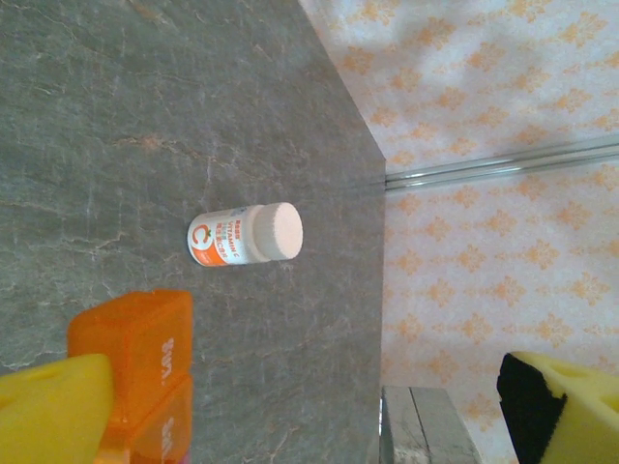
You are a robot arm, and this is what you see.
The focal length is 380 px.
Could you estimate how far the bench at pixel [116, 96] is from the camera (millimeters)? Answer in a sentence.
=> The distance from the camera to the bench at pixel [116, 96] is 254 mm.
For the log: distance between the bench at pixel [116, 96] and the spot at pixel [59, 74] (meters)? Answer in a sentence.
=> From the bench at pixel [116, 96] to the spot at pixel [59, 74] it is 0.037 m.
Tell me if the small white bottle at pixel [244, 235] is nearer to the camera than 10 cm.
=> no
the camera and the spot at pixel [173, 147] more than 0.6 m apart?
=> no
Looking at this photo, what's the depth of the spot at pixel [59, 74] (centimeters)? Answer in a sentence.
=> The camera is separated from the spot at pixel [59, 74] by 22.1 cm.
